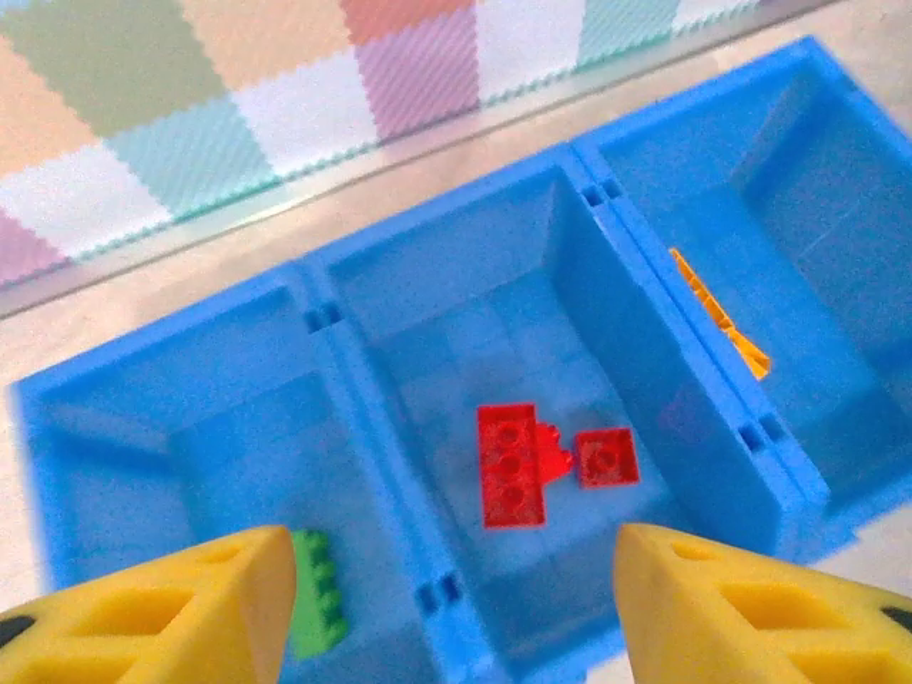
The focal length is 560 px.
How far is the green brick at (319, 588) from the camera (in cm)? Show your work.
Physical size ≈ 6.4 cm
Endpoints: (317, 655), (321, 531)
Apparent size = √((321 - 317)² + (655 - 531)²) = 124 px
Distance = focal length · physical size / apparent size = 560 · 6.4 / 124 = 28.9 cm
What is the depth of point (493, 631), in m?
0.257
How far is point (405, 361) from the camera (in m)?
0.373
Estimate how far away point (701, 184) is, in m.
0.386
